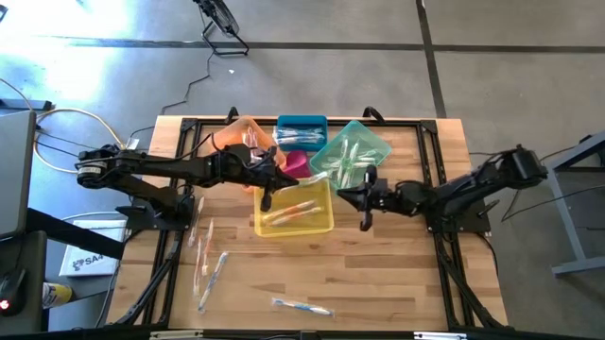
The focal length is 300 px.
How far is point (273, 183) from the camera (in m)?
0.814
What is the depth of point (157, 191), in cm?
87.7
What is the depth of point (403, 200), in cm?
77.8
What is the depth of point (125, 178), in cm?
76.8
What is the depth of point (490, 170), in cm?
70.7
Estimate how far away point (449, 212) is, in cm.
90.0
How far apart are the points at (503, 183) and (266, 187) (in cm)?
58.5
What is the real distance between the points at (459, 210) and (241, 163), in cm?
64.5
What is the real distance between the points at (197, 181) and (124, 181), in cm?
18.3
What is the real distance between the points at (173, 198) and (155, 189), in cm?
6.6
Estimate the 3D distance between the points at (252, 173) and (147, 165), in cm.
25.0
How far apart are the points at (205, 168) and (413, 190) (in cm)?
52.6
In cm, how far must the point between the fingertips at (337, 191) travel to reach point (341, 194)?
1.4
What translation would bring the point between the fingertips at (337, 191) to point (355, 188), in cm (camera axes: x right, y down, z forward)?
4.9, -0.8, -0.4
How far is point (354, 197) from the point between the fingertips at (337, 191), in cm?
5.1
